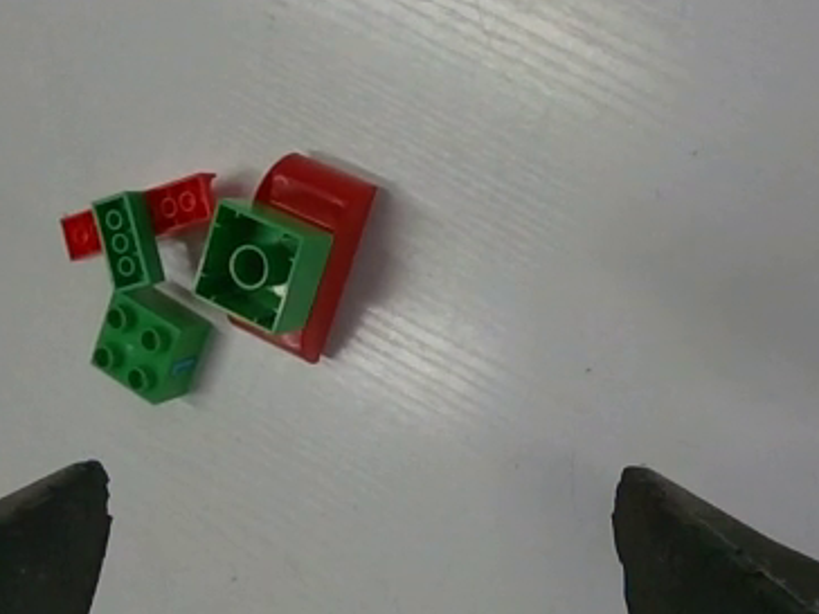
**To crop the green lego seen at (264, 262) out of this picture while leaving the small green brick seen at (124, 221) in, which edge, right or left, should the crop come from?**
right

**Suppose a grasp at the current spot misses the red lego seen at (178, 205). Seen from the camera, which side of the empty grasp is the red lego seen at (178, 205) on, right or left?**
left

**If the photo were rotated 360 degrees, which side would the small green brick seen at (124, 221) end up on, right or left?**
left

